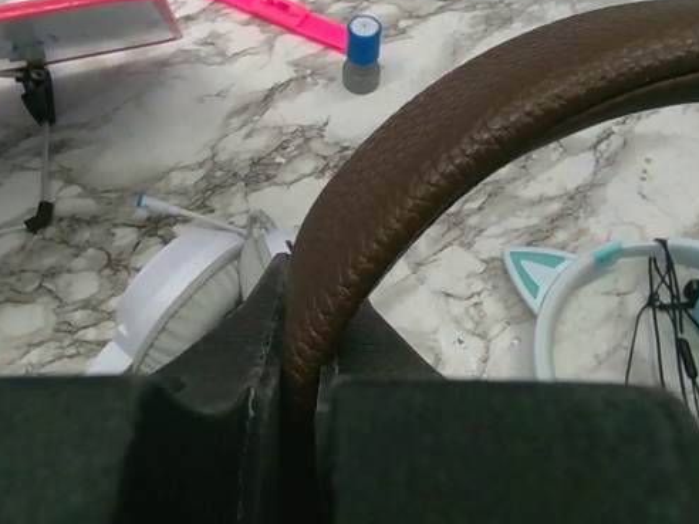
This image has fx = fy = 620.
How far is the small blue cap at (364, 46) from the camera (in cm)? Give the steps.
Real size ≈ 3.9 cm
Edge pixels: (364, 14), (364, 64)
Size in pixels = 64 − 14 = 50 px
Distance = focal length × real size ÷ size in pixels = 620 × 3.9 ÷ 50 = 48.4 cm
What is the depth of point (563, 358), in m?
0.414
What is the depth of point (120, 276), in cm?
43.8
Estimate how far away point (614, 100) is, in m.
0.079
